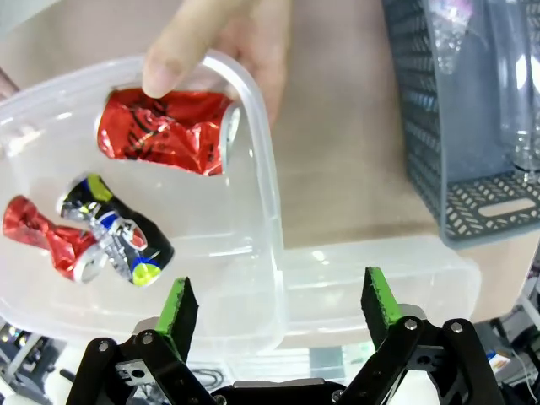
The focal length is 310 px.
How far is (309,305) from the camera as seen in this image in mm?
436

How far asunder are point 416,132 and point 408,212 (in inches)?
4.91

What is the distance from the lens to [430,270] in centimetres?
28.8

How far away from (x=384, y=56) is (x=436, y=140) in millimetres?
131

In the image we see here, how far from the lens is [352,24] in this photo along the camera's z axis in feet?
0.907

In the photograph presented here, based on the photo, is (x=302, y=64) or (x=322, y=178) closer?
(x=302, y=64)

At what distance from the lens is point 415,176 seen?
0.310 metres

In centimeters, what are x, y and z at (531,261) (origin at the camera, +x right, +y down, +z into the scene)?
(45.7, 9.1, 38.9)

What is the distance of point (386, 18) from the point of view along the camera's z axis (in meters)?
0.268

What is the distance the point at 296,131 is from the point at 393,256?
0.697ft

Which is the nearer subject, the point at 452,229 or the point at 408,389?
the point at 452,229

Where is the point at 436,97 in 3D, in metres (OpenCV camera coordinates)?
(0.125, -0.084, 0.197)

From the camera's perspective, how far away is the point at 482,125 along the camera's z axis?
30.7 cm

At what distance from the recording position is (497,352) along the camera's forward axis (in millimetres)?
1136

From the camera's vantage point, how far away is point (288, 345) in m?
0.480

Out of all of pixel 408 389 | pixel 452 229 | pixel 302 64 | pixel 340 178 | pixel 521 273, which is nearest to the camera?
pixel 452 229

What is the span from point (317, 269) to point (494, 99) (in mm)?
327

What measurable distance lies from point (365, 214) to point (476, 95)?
0.208m

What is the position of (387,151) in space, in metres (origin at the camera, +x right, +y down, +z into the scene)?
(0.136, -0.067, 0.334)

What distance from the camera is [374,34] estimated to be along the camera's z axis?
27.9cm

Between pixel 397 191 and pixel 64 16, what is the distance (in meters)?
0.487

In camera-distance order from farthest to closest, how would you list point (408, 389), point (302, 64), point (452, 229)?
point (408, 389), point (302, 64), point (452, 229)

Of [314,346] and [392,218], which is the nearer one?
[392,218]
